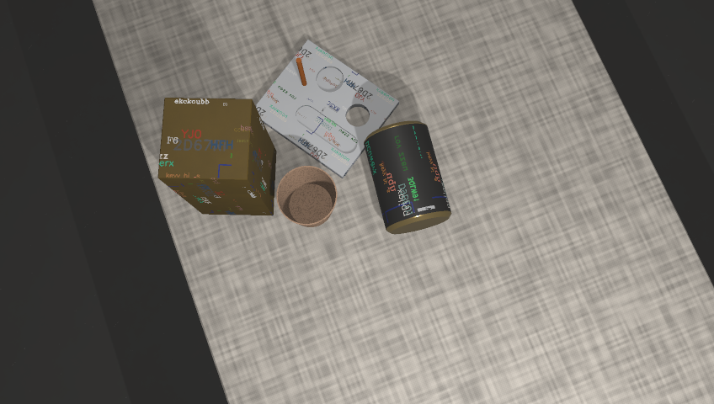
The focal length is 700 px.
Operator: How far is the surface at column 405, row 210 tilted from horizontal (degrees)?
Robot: 23°
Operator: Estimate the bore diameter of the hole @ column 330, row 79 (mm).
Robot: 33 millimeters
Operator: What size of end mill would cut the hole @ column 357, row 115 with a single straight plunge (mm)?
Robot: 28 millimeters
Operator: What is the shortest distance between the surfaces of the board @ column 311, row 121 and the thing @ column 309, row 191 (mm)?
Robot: 20 millimeters
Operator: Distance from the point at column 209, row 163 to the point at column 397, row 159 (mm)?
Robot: 207 millimeters
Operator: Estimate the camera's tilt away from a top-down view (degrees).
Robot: 12°
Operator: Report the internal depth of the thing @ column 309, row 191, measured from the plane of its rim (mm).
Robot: 52 millimeters
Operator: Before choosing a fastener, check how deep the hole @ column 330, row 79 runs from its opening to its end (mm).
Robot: 5 millimeters
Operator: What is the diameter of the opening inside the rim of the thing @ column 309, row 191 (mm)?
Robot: 63 millimeters
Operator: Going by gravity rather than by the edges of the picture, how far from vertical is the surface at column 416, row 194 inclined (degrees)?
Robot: 88°
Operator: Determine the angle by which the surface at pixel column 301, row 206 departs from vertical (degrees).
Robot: 90°
